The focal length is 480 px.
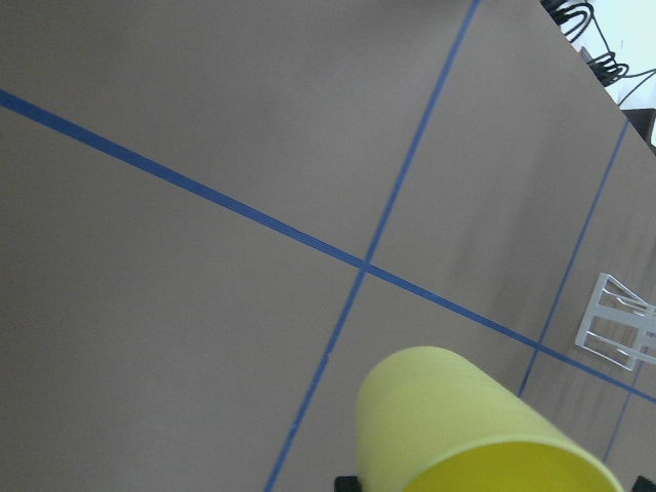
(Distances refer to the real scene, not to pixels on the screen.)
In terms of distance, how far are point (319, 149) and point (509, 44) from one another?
1.004 ft

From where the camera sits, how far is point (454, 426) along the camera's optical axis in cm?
14.3

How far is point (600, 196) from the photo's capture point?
2.527ft

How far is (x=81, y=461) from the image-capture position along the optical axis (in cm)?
38.7

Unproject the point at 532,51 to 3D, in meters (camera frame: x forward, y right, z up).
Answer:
(0.613, 0.263, 0.254)

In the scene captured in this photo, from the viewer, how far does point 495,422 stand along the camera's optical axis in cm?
14.3

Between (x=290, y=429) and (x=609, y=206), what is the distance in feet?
2.101

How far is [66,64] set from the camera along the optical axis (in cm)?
33.5

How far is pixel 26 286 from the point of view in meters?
0.345

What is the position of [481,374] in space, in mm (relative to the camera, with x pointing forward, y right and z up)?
(184, 59, -49)

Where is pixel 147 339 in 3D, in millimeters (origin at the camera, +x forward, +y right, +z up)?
(400, -152, -76)

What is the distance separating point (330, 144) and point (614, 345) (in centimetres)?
67.9

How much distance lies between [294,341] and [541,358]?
466 mm

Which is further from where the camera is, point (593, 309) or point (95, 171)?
point (593, 309)

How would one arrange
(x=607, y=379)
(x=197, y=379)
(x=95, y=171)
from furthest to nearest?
(x=607, y=379)
(x=197, y=379)
(x=95, y=171)

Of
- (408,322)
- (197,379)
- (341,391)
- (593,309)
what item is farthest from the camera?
(593,309)

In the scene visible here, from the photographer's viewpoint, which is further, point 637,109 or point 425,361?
point 637,109

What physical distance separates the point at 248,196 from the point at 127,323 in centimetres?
14.8

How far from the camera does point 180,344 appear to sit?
41.7 cm

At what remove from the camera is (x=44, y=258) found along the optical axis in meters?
0.349

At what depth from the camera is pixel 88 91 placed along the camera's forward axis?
1.136ft

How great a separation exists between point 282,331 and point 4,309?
0.233m

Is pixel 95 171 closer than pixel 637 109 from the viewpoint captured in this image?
Yes
